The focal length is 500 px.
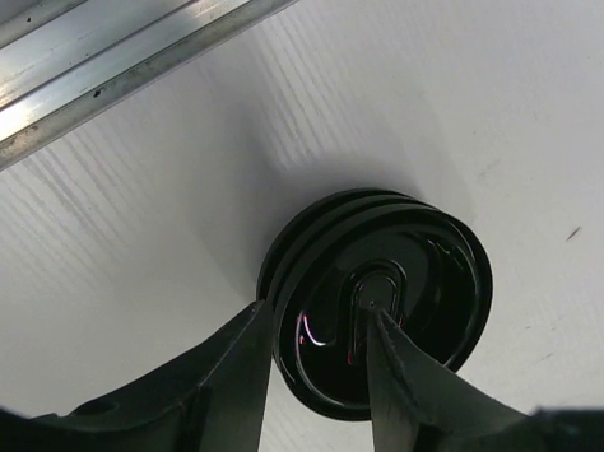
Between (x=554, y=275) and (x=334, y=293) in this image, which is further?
(x=554, y=275)

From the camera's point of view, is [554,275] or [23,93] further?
[554,275]

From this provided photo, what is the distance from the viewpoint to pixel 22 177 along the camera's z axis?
186mm

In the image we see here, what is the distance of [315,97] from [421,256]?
75mm

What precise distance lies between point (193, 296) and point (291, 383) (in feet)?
0.193

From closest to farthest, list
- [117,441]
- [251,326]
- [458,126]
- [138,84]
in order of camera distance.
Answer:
1. [117,441]
2. [251,326]
3. [138,84]
4. [458,126]

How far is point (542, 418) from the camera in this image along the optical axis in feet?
0.103

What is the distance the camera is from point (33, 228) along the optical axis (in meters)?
0.193

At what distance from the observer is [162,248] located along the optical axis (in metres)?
0.204

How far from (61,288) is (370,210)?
125 mm

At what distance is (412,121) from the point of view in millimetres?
206

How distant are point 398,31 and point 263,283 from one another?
0.111 m

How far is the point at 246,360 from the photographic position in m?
0.107

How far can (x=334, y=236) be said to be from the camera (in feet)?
0.580

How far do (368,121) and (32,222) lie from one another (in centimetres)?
13.3

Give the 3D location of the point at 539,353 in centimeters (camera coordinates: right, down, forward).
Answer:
(13.2, 7.1, 26.6)

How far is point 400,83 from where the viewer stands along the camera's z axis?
0.656 feet

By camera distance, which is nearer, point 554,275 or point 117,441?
point 117,441

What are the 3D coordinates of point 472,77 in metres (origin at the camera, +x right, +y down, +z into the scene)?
(0.070, -0.061, 0.205)

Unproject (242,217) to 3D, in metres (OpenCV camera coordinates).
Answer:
(-0.024, -0.003, 0.206)

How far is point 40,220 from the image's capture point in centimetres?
19.2

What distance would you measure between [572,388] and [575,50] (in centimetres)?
19.3

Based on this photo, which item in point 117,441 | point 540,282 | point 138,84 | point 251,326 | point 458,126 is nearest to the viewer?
point 117,441
